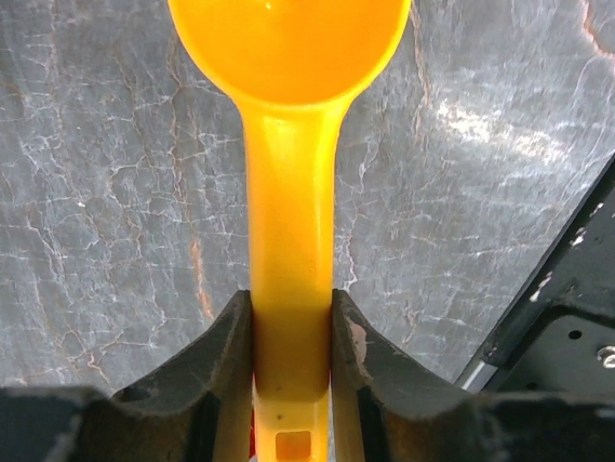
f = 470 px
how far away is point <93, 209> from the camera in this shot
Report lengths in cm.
24.8

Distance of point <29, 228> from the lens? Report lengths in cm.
26.0

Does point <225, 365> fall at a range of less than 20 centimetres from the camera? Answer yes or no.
Yes

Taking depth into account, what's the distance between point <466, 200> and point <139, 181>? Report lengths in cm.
16.0

